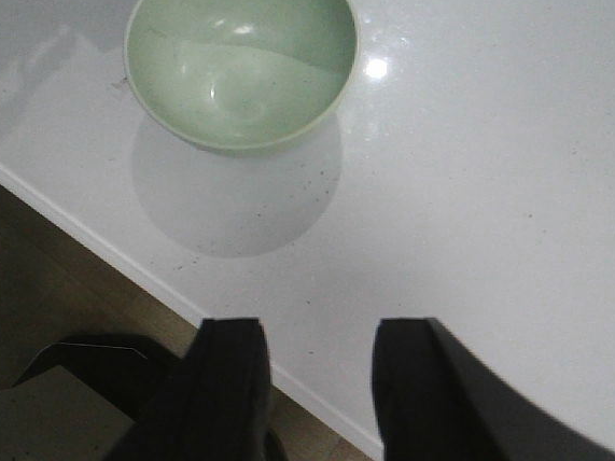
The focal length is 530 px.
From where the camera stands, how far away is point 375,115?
1.155ft

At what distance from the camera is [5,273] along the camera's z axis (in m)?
1.075

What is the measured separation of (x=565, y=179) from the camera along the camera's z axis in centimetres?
33.9

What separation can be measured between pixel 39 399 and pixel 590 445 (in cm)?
85.2

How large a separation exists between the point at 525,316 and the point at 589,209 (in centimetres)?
8.1

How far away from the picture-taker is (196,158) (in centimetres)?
34.4

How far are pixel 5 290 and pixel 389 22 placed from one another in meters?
0.991

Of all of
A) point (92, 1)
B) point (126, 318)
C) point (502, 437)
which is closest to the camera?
point (502, 437)

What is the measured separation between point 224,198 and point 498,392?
0.269 metres

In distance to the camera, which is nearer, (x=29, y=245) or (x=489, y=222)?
(x=489, y=222)

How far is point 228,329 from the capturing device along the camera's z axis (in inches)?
4.28

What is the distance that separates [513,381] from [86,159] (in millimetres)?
294

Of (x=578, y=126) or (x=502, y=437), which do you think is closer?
(x=502, y=437)

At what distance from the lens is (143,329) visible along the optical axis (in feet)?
3.415

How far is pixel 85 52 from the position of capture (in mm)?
366

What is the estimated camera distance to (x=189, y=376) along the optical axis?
0.311ft

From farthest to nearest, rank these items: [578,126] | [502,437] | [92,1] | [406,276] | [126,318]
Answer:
[126,318] > [92,1] > [578,126] > [406,276] > [502,437]

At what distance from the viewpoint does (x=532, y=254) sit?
326 millimetres

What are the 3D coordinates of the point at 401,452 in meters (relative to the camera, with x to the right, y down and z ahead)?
(0.015, 0.034, 0.084)

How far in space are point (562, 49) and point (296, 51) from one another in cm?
18.3

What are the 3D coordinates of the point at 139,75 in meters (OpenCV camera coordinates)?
(-0.095, -0.088, 0.300)

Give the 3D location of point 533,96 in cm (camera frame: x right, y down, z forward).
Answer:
(15.1, -9.0, 35.5)

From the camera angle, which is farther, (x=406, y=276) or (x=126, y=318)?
(x=126, y=318)
